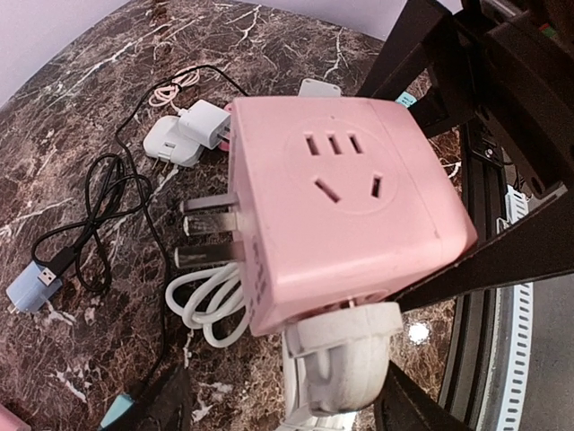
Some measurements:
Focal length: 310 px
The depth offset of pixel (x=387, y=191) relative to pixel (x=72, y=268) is -0.178 m.
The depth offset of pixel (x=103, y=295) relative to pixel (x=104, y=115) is -0.100 m.
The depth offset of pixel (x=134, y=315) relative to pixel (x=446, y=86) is 0.140 m.
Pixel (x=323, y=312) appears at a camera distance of 0.073 m.
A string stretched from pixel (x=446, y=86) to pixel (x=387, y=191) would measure 0.065 m.
